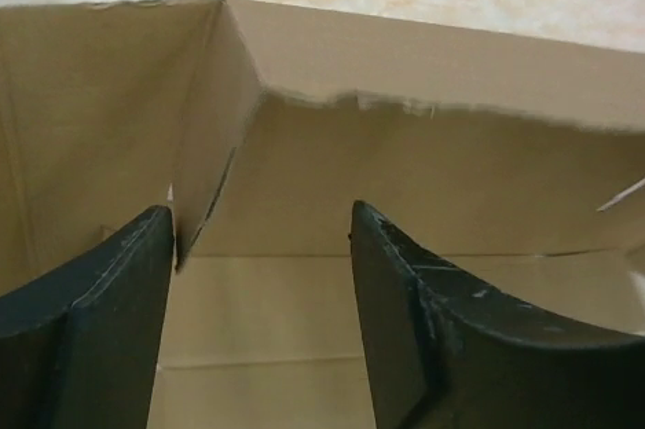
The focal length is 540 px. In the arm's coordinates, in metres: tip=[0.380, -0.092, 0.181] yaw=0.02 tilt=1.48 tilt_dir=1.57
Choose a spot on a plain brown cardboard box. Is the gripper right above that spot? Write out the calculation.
Plain brown cardboard box: at (58, 118)
Spot straight below the gripper: (182, 353)
Offset right in the picture ≈ -0.064 m
Offset up in the picture ≈ 0.041 m
Picture right, in the arm's axes = (cos(yaw), sin(yaw)) = (cos(0.02), sin(0.02)) = (1.000, 0.020)
Picture up, in the arm's axes = (-sin(yaw), cos(yaw)) = (-0.020, 1.000)
Move = offset right * picture right + offset up * picture up = -0.064 * (1.000, 0.020) + 0.041 * (-0.020, 1.000) = (-0.065, 0.040) m
New position = tip + move = (0.380, -0.092) + (-0.065, 0.040) = (0.315, -0.052) m
Length of the move = sqrt((-0.065)^2 + 0.040^2) = 0.076 m
Lined up (within 0.02 m)? 0.076 >= 0.02, so no
